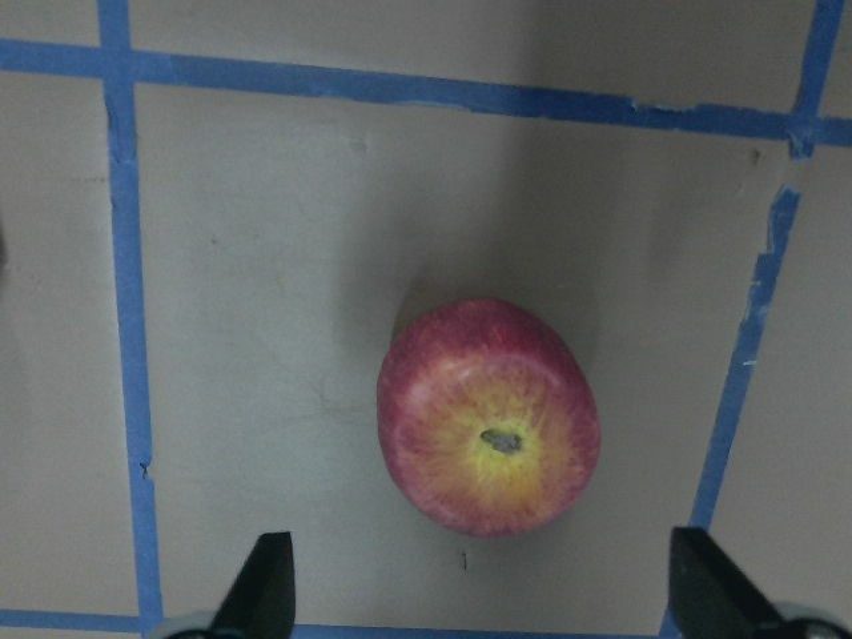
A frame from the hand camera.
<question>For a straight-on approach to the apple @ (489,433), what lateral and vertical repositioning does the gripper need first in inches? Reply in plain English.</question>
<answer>Go 0.2 in right and 0.8 in up.</answer>
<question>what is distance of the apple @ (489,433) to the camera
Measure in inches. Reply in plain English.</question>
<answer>Approximately 7.3 in.</answer>
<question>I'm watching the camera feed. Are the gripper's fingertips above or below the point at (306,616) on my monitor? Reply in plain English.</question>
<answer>The gripper's fingertips appear above the point at (306,616) in the shot.</answer>
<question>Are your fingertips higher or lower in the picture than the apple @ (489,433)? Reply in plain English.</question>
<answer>In the picture, the fingertips appear lower than the apple @ (489,433).</answer>
